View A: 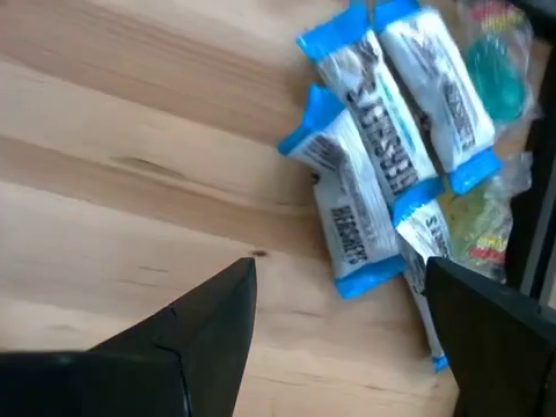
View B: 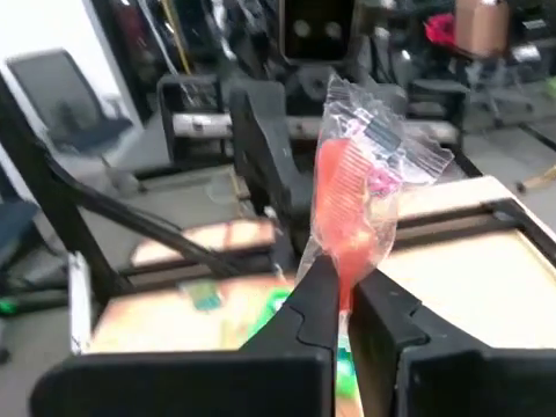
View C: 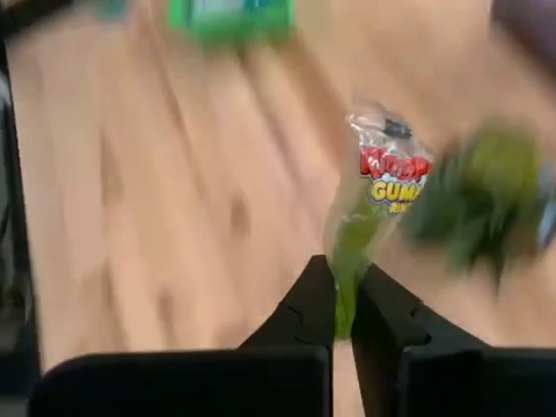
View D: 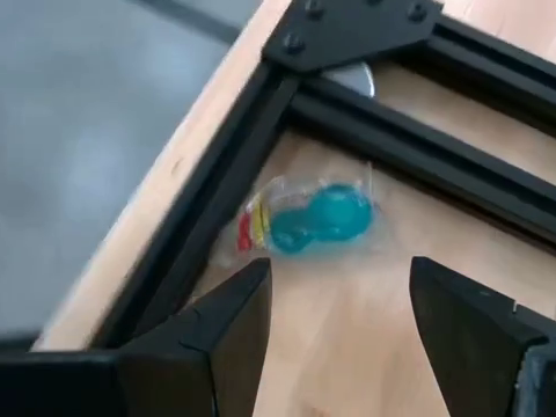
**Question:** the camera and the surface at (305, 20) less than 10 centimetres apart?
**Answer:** No.

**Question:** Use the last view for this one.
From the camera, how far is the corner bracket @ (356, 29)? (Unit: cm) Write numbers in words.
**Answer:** Fifteen centimetres.

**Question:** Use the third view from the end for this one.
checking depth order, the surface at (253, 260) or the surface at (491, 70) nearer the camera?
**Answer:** The surface at (253, 260).

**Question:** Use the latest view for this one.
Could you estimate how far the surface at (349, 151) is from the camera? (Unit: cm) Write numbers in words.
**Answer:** Sixteen centimetres.

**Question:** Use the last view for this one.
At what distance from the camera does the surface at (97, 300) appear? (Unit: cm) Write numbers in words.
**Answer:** Fifteen centimetres.

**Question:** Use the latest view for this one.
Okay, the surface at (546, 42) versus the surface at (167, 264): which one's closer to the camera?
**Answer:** The surface at (167, 264).

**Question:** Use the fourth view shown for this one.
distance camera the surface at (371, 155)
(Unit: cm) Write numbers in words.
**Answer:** Sixteen centimetres.

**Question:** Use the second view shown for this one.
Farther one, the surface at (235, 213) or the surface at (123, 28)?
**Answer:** The surface at (123, 28).

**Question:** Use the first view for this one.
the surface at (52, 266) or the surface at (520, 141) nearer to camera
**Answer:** The surface at (52, 266).

